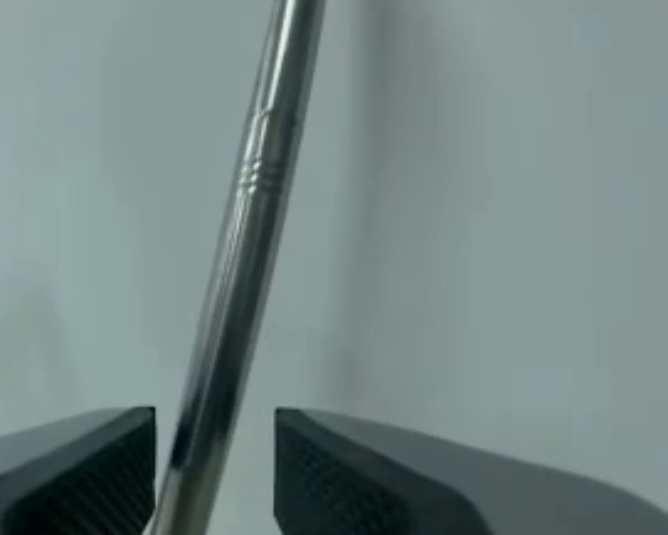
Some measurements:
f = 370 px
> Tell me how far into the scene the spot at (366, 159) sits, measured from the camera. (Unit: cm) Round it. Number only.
20
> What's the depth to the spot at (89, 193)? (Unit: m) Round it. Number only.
0.19
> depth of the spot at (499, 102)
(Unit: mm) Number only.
201
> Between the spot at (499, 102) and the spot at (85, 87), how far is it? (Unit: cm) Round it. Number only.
25
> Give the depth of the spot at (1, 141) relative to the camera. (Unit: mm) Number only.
178
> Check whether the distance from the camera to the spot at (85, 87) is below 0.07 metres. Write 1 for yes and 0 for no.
0
